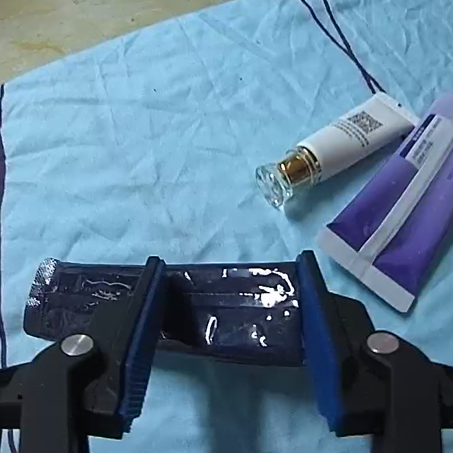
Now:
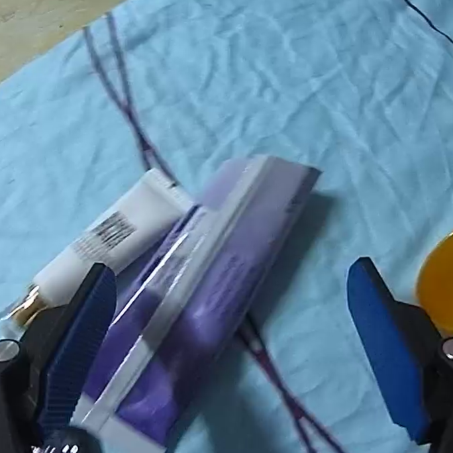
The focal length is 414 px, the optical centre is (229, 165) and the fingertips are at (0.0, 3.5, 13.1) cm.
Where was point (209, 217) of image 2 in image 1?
[445, 121]
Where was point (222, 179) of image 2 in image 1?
[448, 101]
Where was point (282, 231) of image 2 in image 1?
out of view
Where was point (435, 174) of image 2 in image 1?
out of view
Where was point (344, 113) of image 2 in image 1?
out of view
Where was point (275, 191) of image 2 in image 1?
out of view
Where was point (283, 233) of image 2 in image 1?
out of view
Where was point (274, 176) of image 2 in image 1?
out of view
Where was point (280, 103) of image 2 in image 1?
out of view
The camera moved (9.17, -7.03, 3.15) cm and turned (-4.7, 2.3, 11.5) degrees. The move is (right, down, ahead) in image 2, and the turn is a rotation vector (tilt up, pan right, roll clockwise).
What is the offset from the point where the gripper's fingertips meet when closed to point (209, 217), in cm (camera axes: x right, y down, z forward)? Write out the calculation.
In image 1: (445, 121)
Lens distortion: too large to triangulate
Depth by eye ≈ 13.9 cm
Right of the camera = (x - centre x) · depth / focal length = (209 - 229) · 13.9 / 414 = -0.7 cm
Down from the camera = (y - centre y) · depth / focal length = (217 - 165) · 13.9 / 414 = 1.7 cm
Offset = (right, down, depth) - fingertips = (-0.7, 1.7, 13.9) - (0.0, 3.5, 13.1) = (-0.7, -1.8, 0.8) cm
Would the fingertips close on that exact spot? maybe
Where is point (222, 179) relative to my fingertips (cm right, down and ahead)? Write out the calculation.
In image 1: (448, 101)
Lens distortion: too large to triangulate
Depth by eye ≈ 14.6 cm
Right of the camera = (x - centre x) · depth / focal length = (222 - 229) · 14.6 / 414 = -0.2 cm
Down from the camera = (y - centre y) · depth / focal length = (179 - 165) · 14.6 / 414 = 0.5 cm
Offset = (right, down, depth) - fingertips = (-0.2, 0.5, 14.6) - (0.0, 3.5, 13.1) = (-0.2, -3.0, 1.5) cm
Would the fingertips close on that exact spot? no
